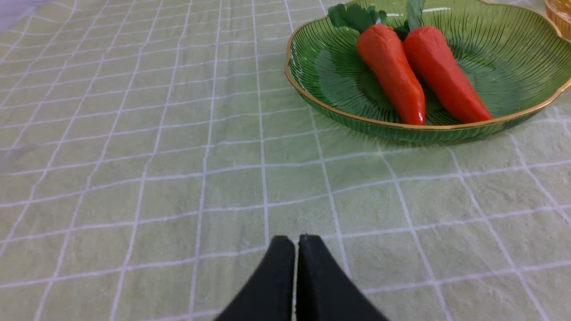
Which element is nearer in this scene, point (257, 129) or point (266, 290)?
point (266, 290)

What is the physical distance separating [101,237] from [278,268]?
0.233 meters

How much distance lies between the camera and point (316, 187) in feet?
0.987

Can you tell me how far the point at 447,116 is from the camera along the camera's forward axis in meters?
0.344

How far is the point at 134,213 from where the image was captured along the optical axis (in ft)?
0.986

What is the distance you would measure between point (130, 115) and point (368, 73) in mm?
243

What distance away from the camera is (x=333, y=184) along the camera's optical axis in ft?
0.988

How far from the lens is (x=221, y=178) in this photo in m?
0.319

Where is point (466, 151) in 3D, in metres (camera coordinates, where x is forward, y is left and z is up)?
(0.310, -0.137, 0.011)

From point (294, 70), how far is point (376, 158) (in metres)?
0.117

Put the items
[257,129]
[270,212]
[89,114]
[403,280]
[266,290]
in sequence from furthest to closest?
[89,114] > [257,129] > [270,212] > [403,280] > [266,290]

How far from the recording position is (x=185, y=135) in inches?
14.52

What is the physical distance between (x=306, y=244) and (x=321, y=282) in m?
0.021

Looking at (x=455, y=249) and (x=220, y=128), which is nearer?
(x=455, y=249)

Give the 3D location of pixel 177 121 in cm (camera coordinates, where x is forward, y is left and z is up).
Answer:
(38.8, 10.6, 4.2)

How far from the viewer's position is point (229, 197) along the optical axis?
0.303 meters

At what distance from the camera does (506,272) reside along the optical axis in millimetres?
236

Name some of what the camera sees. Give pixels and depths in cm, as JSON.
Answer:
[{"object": "carrots", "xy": [391, 71], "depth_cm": 35.7}, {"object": "green plate", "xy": [512, 67], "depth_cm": 37.9}]
